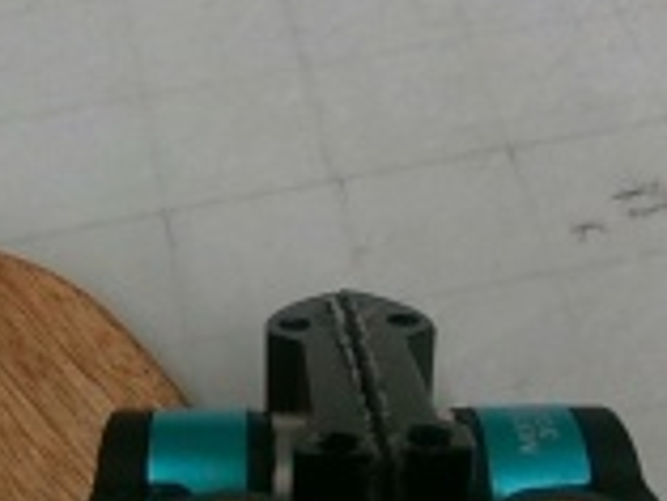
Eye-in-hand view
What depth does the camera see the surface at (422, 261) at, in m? Roughly 0.121 meters.
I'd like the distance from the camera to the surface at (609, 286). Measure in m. Roughly 0.120 meters.
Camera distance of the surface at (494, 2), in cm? Roughly 14.2 centimeters.
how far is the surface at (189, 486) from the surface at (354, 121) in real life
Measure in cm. Roughly 7.2 centimeters.
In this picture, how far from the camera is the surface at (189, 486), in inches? Roughly 2.8 inches.
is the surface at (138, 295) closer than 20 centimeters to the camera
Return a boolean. True
